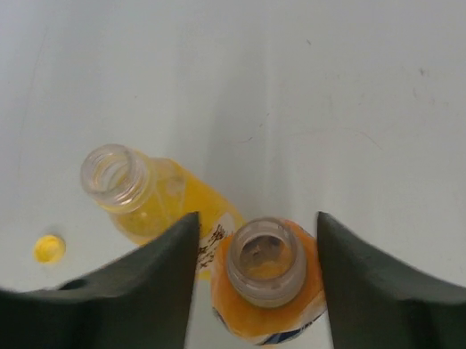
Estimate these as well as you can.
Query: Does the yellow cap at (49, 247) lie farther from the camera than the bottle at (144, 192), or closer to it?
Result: Farther
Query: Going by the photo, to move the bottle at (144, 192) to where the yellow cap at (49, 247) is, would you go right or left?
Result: Left
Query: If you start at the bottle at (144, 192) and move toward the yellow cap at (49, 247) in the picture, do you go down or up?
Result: Down
